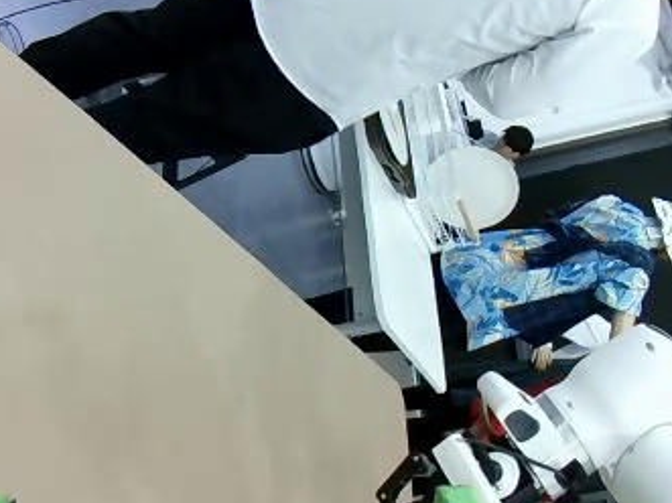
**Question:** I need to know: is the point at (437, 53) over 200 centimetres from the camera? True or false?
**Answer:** False

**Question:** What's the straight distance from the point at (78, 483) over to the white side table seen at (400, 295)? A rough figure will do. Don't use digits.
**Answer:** One hundred fourteen centimetres

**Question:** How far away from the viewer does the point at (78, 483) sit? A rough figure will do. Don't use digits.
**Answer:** Forty-four centimetres

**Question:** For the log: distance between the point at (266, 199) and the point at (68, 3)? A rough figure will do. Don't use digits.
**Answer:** One hundred thirty-eight centimetres

